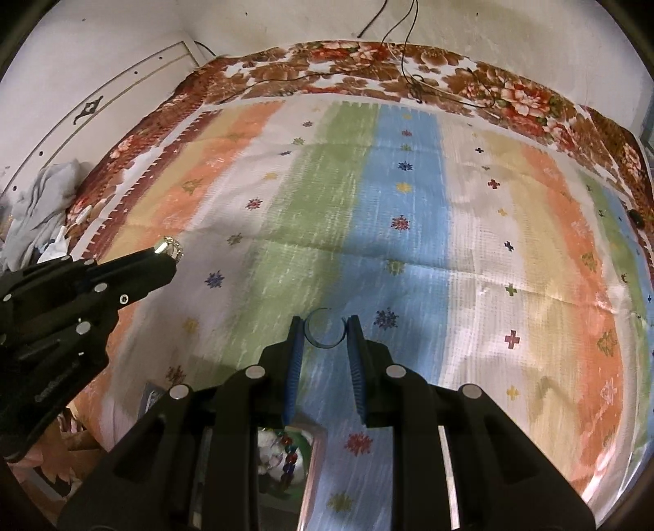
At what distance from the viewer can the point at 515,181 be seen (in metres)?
0.313

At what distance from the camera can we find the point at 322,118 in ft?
1.441

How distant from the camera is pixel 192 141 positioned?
1.515 ft

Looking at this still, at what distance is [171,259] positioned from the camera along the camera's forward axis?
11.9 cm

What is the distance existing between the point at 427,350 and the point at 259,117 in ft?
1.771

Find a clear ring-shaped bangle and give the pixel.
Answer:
(325, 333)

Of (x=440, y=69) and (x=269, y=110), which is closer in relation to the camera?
(x=269, y=110)

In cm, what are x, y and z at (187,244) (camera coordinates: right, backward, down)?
(-18.4, -29.6, -2.6)

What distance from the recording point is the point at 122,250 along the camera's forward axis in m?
0.307

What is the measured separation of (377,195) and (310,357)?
21.2 centimetres

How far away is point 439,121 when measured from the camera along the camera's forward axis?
16.52 inches

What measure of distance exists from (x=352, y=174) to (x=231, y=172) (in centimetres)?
19.4

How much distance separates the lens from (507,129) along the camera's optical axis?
16.43 inches

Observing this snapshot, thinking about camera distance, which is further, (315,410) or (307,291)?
(307,291)

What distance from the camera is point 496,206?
28.5 cm

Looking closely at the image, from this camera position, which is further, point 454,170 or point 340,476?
point 454,170

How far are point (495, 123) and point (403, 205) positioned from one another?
422mm

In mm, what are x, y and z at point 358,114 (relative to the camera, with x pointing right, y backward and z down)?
(63, -440, -304)
